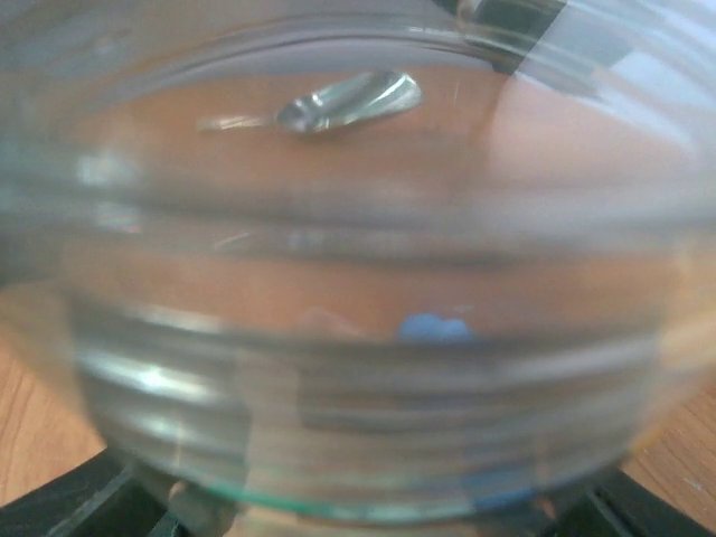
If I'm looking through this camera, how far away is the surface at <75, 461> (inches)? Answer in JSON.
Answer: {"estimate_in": 6.3}
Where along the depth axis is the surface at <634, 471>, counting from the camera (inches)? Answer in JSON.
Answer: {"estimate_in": 6.4}
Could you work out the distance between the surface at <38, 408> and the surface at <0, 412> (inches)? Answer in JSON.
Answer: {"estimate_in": 0.6}
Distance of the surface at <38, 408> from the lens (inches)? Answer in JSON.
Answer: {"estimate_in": 6.9}
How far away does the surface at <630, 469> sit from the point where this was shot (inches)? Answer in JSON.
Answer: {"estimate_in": 6.5}
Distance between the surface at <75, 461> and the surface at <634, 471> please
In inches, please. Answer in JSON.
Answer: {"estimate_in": 8.2}
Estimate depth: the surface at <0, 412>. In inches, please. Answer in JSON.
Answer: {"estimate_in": 6.9}
